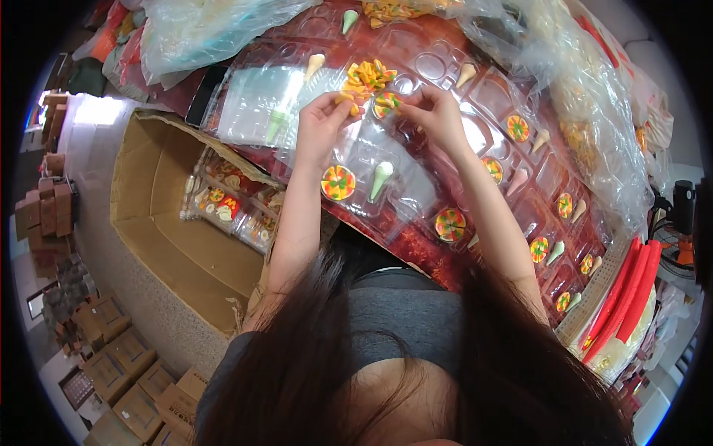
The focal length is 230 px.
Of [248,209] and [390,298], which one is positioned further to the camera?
[248,209]

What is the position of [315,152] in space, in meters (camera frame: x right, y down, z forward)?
(-0.059, -0.110, 0.285)

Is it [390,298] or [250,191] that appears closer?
[390,298]

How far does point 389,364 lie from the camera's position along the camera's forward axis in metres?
0.185

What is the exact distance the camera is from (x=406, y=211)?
1.289ft

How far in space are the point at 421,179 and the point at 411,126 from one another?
9.5 centimetres

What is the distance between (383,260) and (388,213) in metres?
0.102

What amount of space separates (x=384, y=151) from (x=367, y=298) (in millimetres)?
254

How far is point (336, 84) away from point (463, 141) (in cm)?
24.5

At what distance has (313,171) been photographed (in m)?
0.299

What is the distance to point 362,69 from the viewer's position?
0.323 m

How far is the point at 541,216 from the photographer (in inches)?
14.74

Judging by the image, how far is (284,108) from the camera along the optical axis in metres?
0.353

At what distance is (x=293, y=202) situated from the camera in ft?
1.026

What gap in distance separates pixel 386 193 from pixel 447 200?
0.363ft

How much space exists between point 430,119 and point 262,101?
29.8 cm

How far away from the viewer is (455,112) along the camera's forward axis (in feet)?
0.838

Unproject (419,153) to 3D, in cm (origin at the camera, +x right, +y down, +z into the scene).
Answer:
(10.3, -14.5, 37.4)

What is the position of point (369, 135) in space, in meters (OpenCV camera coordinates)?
(0.017, -0.176, 0.374)

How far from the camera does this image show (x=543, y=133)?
324mm
